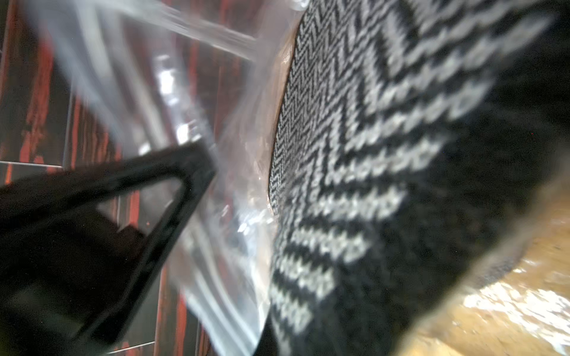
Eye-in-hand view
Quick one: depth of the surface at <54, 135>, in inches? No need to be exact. 18 inches
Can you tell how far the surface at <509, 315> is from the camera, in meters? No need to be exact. 0.15 meters
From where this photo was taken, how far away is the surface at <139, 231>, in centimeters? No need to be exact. 9 centimeters
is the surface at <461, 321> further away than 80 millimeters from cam yes
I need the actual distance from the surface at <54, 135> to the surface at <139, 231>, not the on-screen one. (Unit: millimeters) 612 millimeters
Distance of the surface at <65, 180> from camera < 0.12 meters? yes
